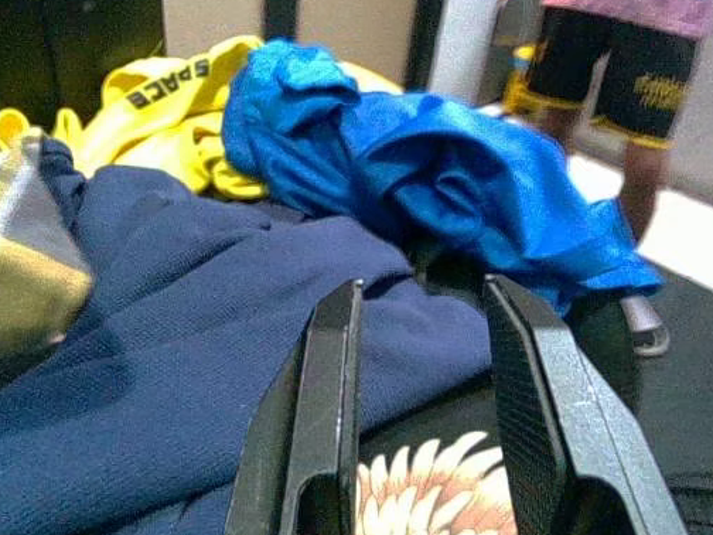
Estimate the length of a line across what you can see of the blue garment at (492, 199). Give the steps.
Real span ≈ 30.4 cm
Opposite edges: (227, 98), (639, 256)
Span in the image = √((639 - 227)² + (256 - 98)²) = 441 px
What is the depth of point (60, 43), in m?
0.401
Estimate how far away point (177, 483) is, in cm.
13.1
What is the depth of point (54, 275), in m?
0.120
